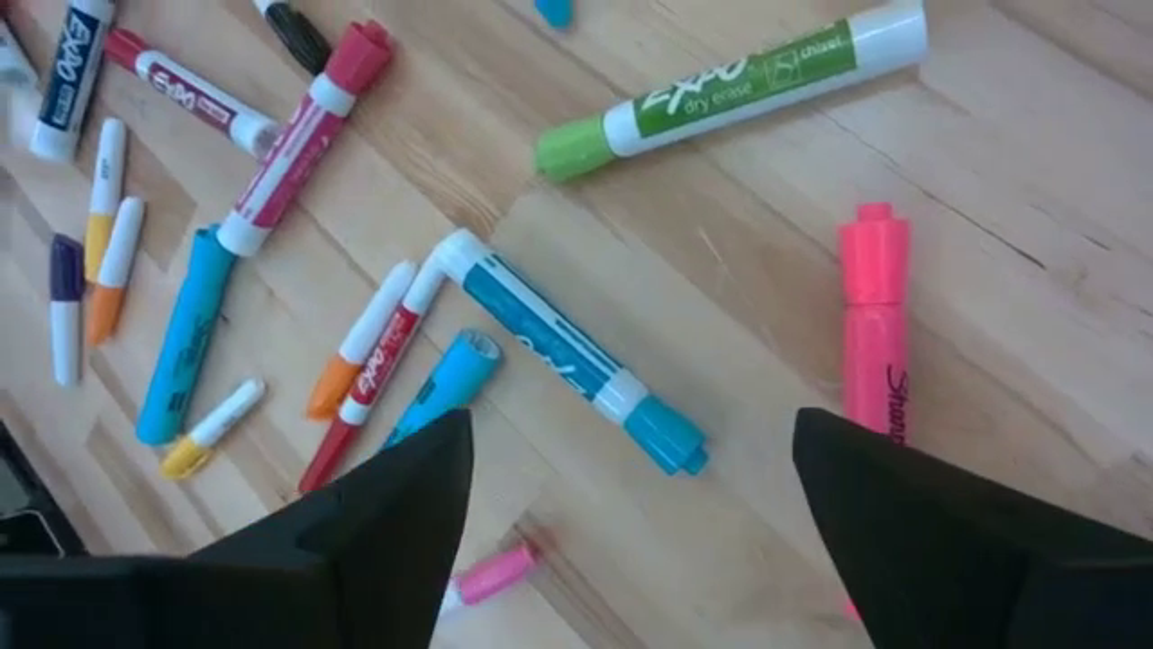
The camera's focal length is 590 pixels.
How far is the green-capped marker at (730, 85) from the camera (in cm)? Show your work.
True size ≈ 1.7 cm
Opposite edges: (723, 65), (742, 120)
Size in pixels = √((742 − 723)² + (120 − 65)²) = 58 px
Distance = focal length × true size / size in pixels = 590 × 1.7 / 58 = 17.3 cm
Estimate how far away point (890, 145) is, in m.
0.172
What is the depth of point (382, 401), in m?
0.254
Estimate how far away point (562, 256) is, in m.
0.217
